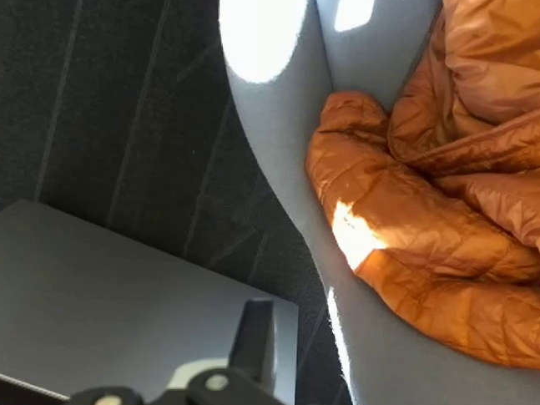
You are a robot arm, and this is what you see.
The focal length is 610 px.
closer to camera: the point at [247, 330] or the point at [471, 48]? The point at [247, 330].
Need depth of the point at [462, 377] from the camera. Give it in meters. 0.606 meters or so.
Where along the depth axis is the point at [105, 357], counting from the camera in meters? Estimated at 0.909 meters.
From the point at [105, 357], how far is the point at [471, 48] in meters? My estimate is 0.656 meters.
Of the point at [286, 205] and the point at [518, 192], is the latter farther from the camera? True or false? false
